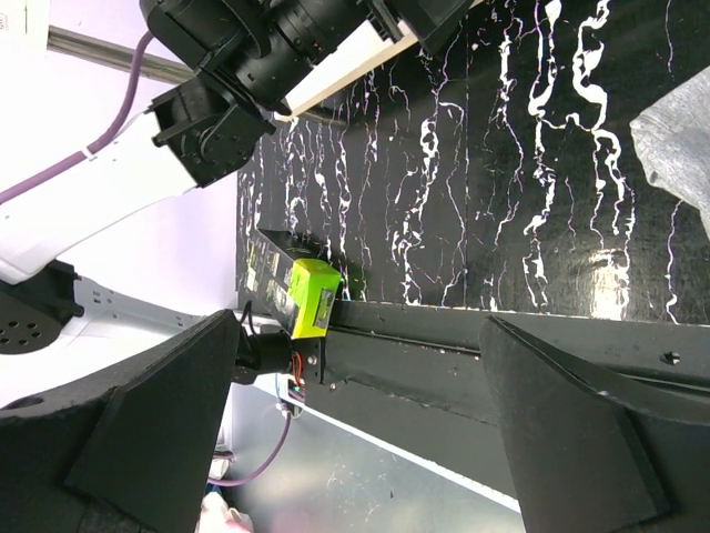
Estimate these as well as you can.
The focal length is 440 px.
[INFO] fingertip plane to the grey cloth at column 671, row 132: 16.2 cm
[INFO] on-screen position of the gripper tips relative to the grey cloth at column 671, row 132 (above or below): below
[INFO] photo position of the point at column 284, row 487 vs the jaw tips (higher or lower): lower
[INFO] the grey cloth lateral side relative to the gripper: right
